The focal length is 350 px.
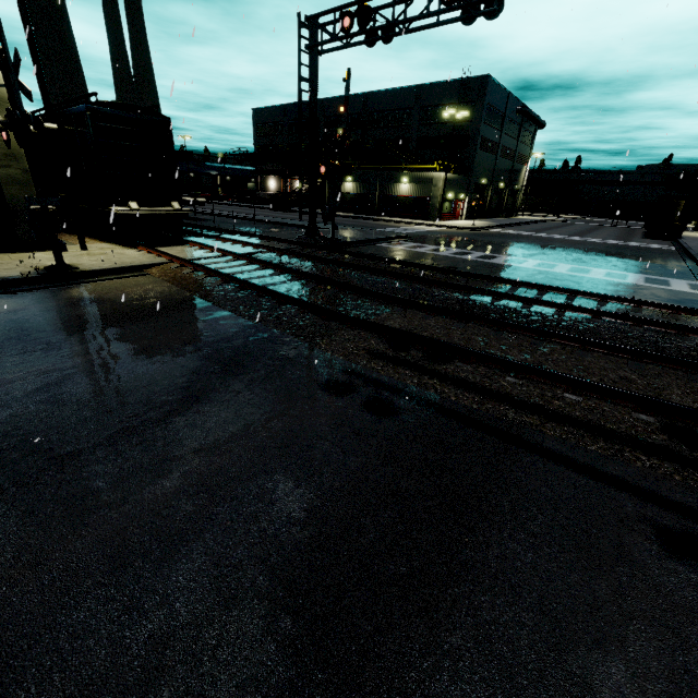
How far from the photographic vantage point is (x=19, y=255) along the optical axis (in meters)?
11.7

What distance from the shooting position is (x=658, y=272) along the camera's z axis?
16.6m

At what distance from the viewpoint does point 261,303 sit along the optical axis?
341 inches

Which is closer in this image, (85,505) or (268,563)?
(268,563)

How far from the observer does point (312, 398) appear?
16.6 ft

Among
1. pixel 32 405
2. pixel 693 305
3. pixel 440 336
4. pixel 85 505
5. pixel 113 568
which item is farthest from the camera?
pixel 693 305

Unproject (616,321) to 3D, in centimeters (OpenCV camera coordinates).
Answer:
(658, -68, 857)

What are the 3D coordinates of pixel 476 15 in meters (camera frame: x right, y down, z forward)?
(4.19, -10.98, 11.50)

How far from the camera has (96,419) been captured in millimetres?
4375

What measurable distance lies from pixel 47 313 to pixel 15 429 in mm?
4761

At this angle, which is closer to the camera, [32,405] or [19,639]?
[19,639]

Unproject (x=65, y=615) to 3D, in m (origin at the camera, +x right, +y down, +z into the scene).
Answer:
(-1.94, 1.83, 2.40)

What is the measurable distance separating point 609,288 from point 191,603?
50.4 feet

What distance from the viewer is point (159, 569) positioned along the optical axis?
2.71 m

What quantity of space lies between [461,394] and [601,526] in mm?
2311

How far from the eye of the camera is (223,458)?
3854 millimetres

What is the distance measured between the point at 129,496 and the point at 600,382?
6.59m

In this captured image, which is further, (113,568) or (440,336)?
(440,336)

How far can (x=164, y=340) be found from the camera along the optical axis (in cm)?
664

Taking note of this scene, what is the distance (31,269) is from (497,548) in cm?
1321

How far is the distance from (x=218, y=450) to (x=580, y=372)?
5.78 m

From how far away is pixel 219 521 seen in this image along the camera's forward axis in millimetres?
3125

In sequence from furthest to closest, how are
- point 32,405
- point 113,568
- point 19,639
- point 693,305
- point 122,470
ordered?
point 693,305
point 32,405
point 122,470
point 113,568
point 19,639
